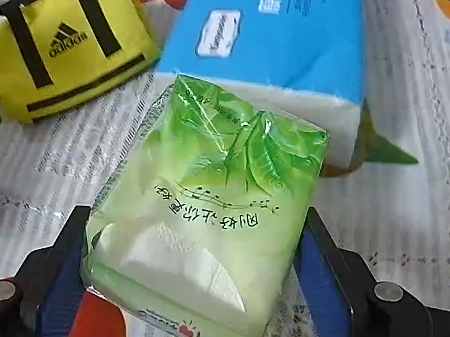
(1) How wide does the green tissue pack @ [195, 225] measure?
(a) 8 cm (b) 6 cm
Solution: (b)
